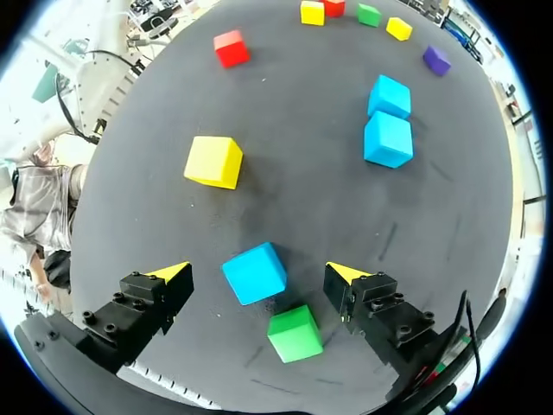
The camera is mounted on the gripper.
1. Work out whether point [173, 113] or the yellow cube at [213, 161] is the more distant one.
Point [173, 113]
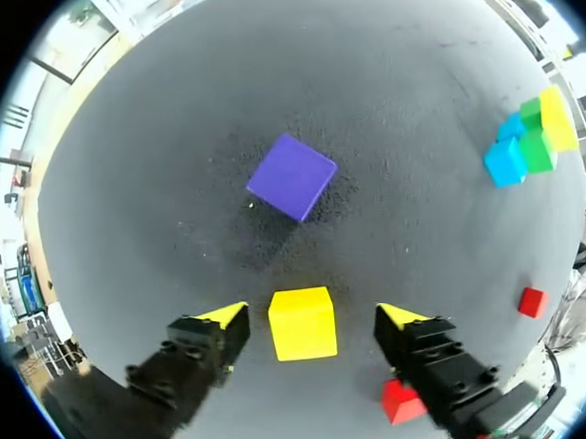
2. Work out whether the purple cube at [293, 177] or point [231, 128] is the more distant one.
Point [231, 128]
